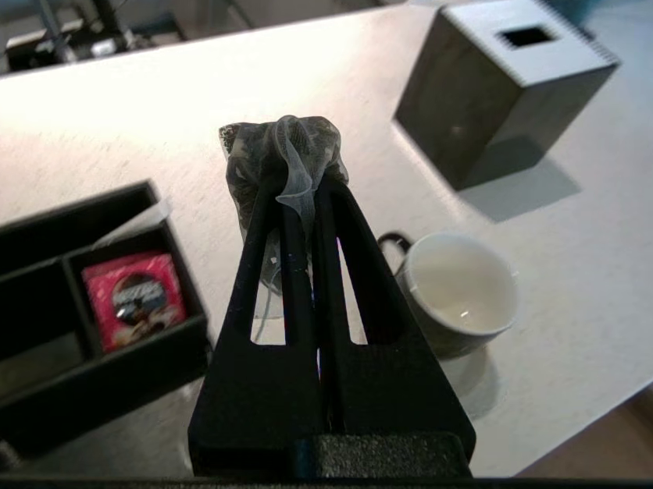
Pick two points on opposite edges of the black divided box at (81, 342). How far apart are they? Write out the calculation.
Physical span ≈ 16.5 cm
Endpoints: (37, 215), (108, 419)
Span in the image = sqrt((108 - 37)^2 + (419 - 215)^2) = 216 px
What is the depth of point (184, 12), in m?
1.753
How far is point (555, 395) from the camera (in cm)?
44.6
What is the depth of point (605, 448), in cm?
125.3
